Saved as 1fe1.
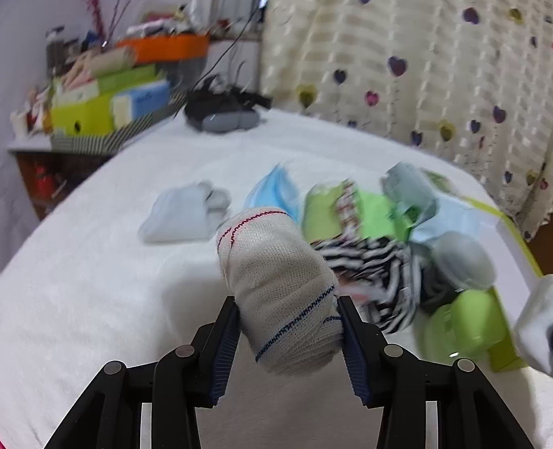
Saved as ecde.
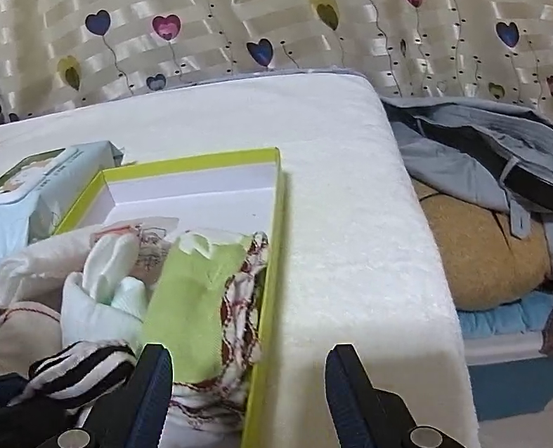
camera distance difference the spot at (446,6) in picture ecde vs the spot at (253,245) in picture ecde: 17 inches
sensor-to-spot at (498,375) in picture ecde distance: 24 inches
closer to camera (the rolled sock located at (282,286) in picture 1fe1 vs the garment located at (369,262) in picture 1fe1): the rolled sock
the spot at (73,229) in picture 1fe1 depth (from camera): 9 inches
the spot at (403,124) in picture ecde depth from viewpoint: 26 inches
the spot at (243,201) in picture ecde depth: 13 inches
